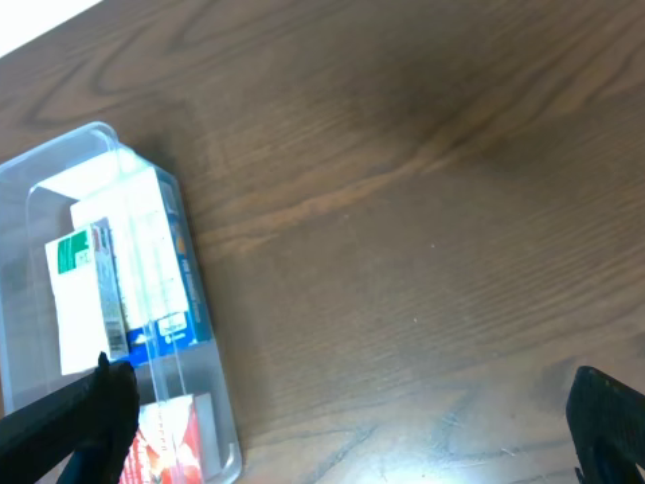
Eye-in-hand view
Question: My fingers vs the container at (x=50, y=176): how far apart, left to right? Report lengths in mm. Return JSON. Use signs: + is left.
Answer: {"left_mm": 271}

